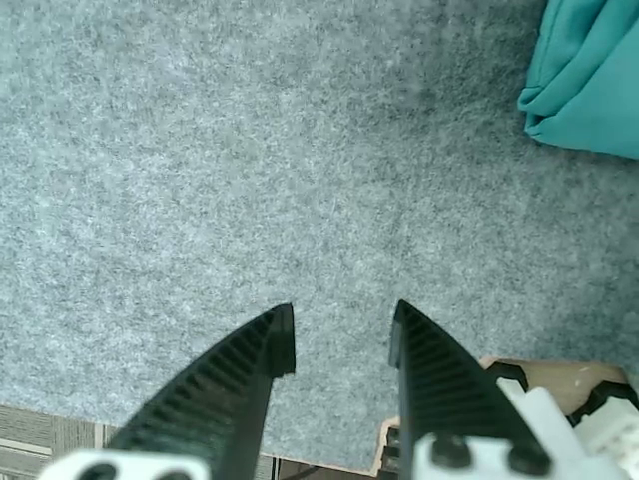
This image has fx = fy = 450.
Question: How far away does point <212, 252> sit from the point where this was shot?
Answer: That's 22.1 centimeters.

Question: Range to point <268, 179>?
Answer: 20.8 centimeters.

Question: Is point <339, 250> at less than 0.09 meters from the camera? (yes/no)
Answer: no

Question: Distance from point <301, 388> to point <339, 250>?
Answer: About 8.1 centimeters.

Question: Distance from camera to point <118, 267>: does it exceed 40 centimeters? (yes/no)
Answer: no

